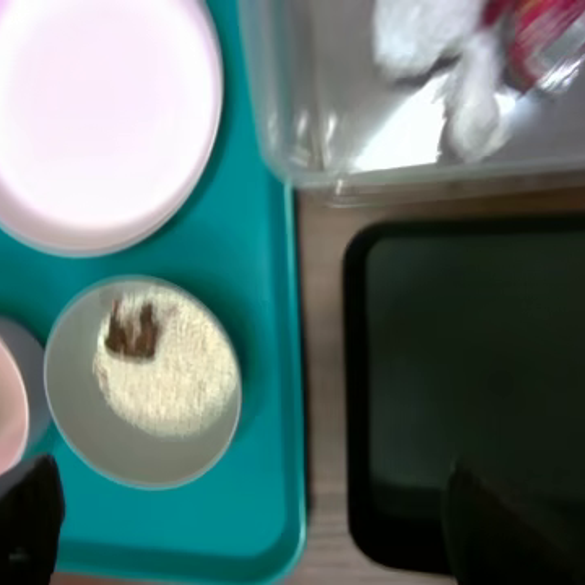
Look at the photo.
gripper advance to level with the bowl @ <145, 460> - 0.180 metres
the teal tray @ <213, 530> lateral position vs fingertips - left 0.026 metres
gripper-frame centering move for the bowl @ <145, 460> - left 0.066 metres / down 0.160 metres
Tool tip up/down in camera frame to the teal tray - down
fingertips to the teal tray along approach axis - 0.178 metres
